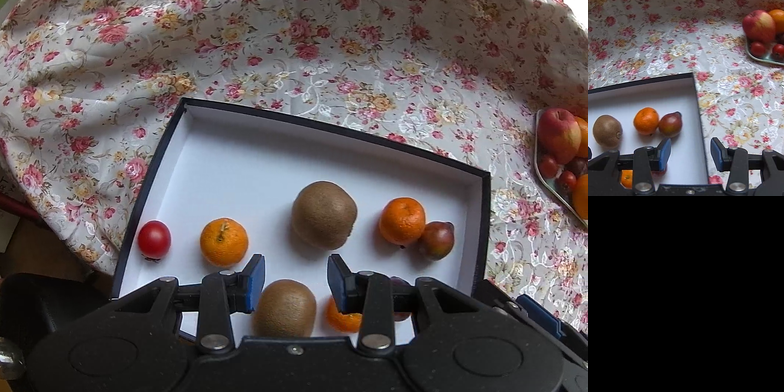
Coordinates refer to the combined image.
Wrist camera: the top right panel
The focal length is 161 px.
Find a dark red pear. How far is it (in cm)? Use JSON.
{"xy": [670, 124], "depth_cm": 23.0}
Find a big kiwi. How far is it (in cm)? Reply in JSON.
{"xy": [607, 130], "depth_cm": 21.9}
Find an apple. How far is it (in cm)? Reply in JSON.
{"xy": [758, 26], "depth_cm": 27.2}
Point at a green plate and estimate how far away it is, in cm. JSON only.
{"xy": [767, 60], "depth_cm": 30.5}
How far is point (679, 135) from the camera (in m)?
0.25
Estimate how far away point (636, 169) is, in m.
0.07
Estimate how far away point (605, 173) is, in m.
0.06
